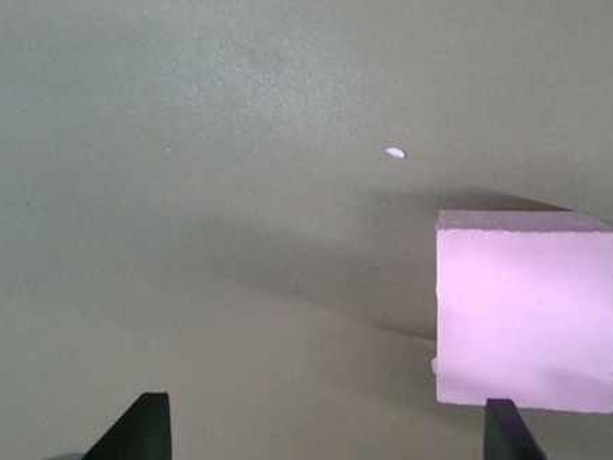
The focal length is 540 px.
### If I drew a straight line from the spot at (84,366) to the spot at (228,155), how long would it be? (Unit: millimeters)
~140 millimetres

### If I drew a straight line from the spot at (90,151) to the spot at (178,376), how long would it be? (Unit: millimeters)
~121 millimetres

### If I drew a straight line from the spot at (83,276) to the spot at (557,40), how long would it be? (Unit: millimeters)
~252 millimetres

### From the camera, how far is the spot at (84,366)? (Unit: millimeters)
~297 millimetres

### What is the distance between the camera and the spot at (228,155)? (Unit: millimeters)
~256 millimetres

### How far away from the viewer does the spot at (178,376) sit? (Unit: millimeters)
~282 millimetres

